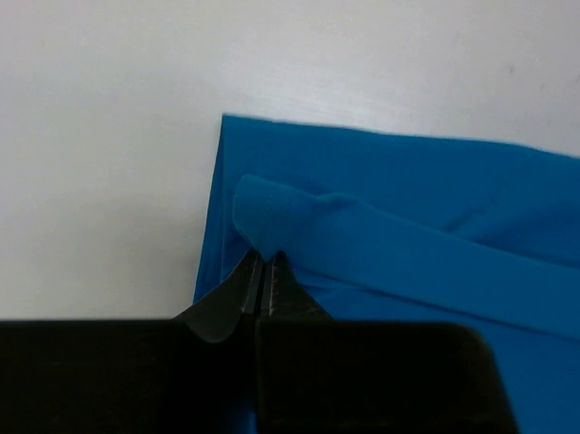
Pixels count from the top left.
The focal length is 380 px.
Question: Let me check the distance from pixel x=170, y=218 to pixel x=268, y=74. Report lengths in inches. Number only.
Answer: 3.4

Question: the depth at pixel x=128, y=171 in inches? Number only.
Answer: 7.2

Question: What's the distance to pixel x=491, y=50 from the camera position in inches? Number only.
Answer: 7.5

